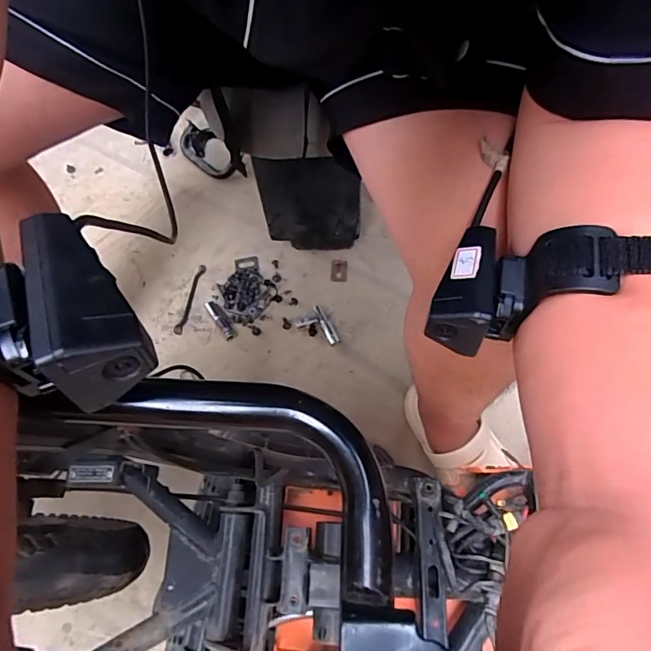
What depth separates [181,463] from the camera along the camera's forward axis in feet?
1.157

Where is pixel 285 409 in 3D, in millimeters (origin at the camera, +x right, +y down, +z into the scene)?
(-15, 31, 179)

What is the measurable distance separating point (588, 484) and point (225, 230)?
83.6 centimetres

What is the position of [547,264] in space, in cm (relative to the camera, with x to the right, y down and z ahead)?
(10.3, -2.8, 22.0)

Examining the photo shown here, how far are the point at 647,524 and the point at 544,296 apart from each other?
0.109 meters

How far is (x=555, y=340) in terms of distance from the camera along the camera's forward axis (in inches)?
8.03

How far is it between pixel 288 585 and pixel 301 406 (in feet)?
1.058

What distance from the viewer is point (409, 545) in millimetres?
493

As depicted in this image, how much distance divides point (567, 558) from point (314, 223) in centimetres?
70.4

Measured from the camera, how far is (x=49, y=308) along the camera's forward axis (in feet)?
0.476

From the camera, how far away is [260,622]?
42.1 centimetres

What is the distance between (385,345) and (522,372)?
0.598 m

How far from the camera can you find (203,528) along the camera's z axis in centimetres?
47.0

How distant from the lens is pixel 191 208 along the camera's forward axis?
36.37 inches

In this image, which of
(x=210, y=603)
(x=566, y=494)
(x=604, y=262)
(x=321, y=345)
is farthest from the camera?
(x=321, y=345)

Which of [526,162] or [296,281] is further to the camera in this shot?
[296,281]

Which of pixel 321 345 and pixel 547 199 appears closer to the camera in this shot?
pixel 547 199

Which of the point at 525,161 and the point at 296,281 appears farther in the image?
the point at 296,281

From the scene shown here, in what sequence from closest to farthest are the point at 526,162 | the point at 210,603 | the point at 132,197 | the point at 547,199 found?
the point at 547,199 → the point at 526,162 → the point at 210,603 → the point at 132,197

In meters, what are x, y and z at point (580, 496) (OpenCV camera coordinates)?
(0.086, 0.057, 0.160)

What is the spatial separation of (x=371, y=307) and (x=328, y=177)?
25.2cm

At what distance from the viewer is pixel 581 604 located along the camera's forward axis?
120 mm

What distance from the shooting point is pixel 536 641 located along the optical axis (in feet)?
0.403
